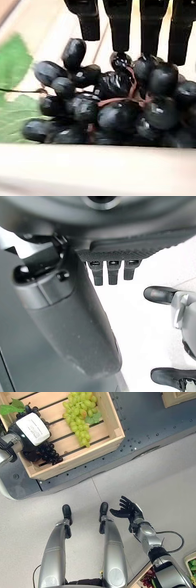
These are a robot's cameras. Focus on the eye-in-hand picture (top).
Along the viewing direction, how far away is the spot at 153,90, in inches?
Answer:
4.8 in
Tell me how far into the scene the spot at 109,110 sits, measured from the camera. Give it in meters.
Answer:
0.127 m
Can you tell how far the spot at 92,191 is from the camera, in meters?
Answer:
0.090 m
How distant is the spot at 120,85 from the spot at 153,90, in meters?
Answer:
0.022 m
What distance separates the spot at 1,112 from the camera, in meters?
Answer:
0.245 m
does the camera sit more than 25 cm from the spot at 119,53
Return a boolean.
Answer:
False
